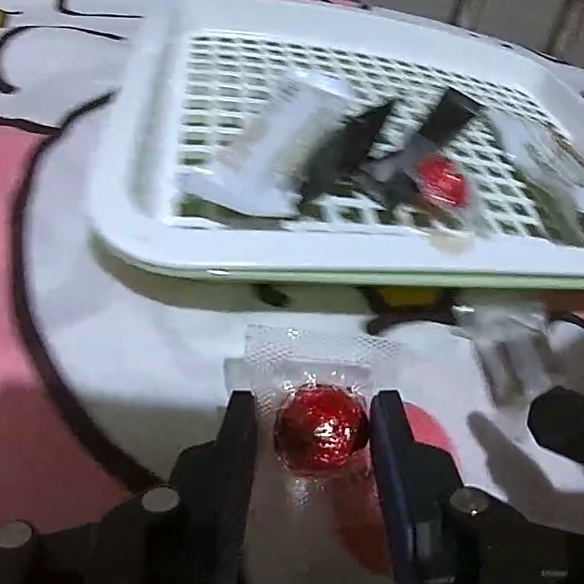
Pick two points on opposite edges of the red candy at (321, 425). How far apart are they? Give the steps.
True size ≈ 2.2 cm
Edge pixels: (321, 385), (321, 472)
Size in pixels = 472 − 385 = 87 px
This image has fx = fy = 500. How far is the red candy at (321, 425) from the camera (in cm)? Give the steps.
Distance from the camera = focal length × true size / size in pixels = 500 × 2.2 / 87 = 12.6 cm
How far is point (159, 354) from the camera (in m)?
0.147
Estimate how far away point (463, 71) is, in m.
0.353
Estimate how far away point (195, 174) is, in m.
0.177
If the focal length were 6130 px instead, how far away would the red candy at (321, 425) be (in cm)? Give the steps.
Distance from the camera = focal length × true size / size in pixels = 6130 × 2.2 / 87 = 155.0 cm
